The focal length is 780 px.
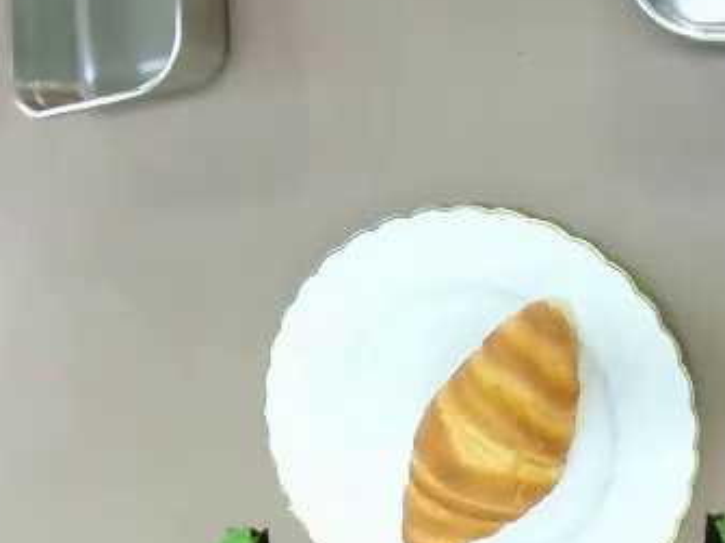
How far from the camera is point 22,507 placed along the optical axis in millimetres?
539

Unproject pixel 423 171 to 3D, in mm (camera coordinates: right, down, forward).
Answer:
(29, -49, 377)

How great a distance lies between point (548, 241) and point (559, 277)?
0.057 ft

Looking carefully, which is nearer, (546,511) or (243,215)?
(546,511)

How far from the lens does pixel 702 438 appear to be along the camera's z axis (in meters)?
0.336

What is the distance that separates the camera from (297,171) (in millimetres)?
405

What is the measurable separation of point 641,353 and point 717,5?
0.162m

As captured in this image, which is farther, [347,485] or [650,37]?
[347,485]

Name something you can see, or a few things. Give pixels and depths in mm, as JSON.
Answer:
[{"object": "bread", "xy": [496, 425], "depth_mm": 329}]

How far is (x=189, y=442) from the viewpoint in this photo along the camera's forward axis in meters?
0.458

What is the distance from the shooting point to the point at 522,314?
1.112ft

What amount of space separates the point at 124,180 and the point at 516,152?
0.234 meters

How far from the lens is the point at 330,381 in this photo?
40.1 cm

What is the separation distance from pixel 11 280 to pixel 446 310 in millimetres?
314

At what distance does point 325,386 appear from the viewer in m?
0.402

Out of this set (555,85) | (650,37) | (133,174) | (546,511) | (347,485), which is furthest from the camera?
(133,174)

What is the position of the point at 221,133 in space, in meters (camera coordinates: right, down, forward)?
(-0.078, -0.076, 0.421)

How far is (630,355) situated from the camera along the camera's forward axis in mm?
334
